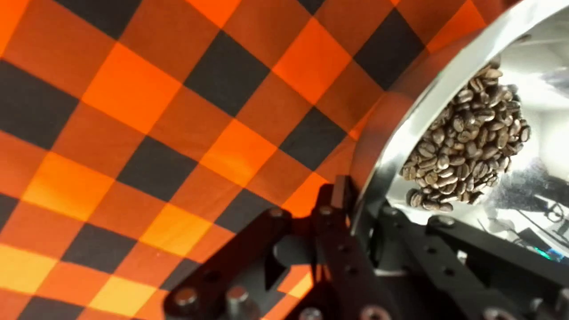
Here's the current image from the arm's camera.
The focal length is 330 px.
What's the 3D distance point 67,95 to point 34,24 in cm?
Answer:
3.8 cm
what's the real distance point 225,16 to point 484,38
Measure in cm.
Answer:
13.5 cm
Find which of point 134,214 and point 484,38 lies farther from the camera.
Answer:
point 134,214
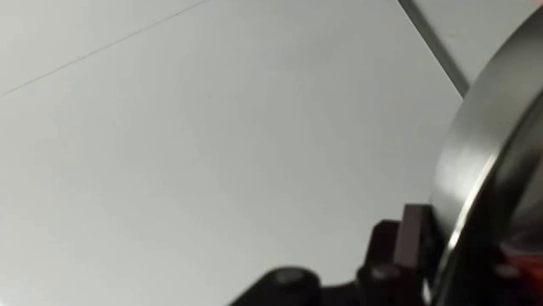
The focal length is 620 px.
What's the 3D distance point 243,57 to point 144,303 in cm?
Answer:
62.8 cm
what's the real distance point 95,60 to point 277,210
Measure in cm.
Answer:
59.9 cm
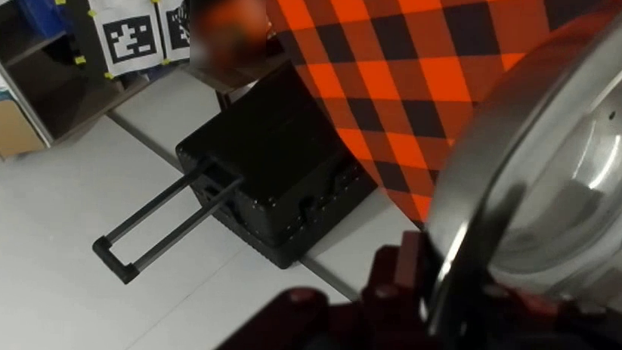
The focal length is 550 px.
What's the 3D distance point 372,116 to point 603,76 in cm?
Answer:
48.1 cm
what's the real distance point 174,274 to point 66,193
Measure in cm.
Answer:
59.4 cm
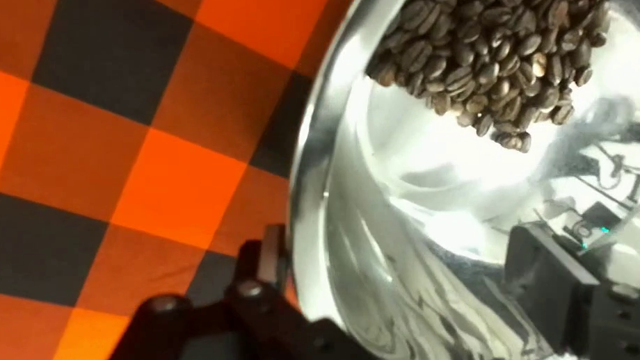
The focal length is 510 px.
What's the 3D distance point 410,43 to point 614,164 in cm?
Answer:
10.9 cm
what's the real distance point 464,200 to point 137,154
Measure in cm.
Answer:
13.7 cm
